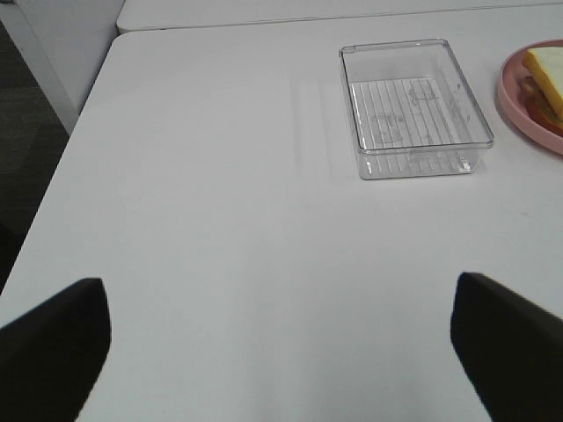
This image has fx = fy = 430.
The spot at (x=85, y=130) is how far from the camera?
54.8 centimeters
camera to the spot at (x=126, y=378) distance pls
34.9 centimeters
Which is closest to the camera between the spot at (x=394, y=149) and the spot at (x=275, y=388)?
the spot at (x=275, y=388)
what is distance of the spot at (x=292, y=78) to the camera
59.4 centimeters
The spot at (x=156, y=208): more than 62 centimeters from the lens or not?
nope
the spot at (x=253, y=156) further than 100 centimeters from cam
nope
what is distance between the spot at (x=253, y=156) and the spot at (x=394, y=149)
16.0 centimeters
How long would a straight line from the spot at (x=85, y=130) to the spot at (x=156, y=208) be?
17.2 centimeters
